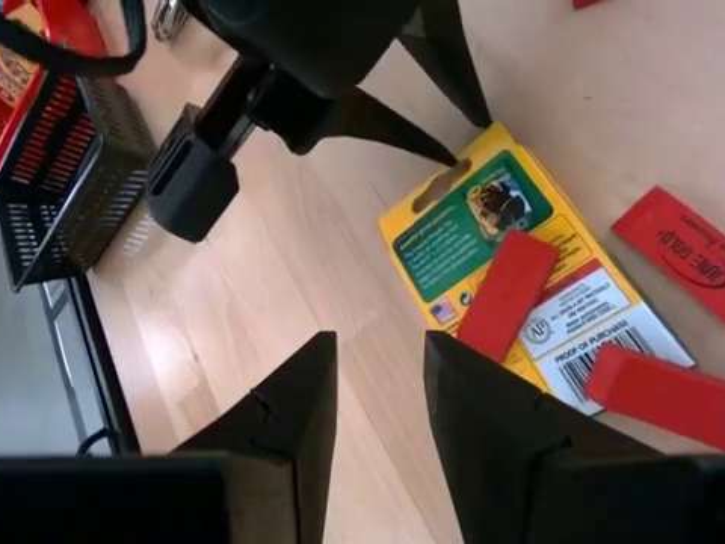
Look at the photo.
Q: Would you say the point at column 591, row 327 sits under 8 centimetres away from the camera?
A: no
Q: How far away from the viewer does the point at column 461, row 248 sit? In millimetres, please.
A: around 196 millimetres
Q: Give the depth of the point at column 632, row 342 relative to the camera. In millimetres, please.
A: around 163 millimetres
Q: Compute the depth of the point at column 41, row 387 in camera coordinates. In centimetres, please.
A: around 221.8 centimetres
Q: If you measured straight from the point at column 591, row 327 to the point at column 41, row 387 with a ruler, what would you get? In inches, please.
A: around 103.9 inches
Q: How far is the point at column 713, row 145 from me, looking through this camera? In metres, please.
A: around 0.167 metres
